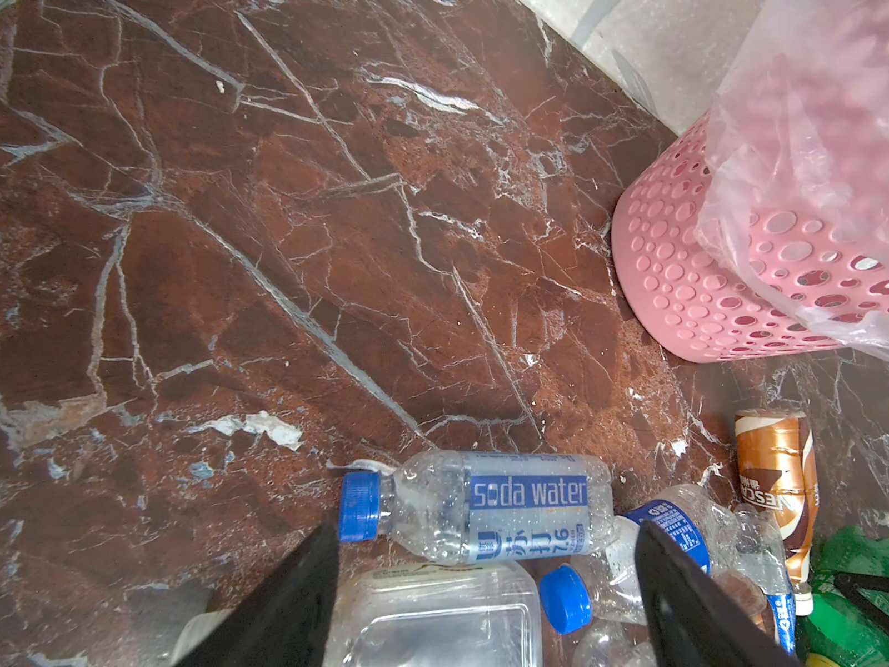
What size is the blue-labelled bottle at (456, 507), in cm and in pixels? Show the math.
Physical size: about 15.7 cm
Edges: (341, 503), (612, 513)
Size in pixels = sqrt((612 - 341)^2 + (513 - 503)^2) = 271 px
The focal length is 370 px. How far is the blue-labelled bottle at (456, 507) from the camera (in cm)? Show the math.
Distance = focal length * physical size / size in pixels = 370 * 15.7 / 271 = 21.4 cm
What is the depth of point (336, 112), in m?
0.282
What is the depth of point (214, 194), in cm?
23.2
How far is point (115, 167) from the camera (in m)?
0.213
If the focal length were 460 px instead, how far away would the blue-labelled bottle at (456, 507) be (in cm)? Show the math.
Distance = focal length * physical size / size in pixels = 460 * 15.7 / 271 = 26.6 cm
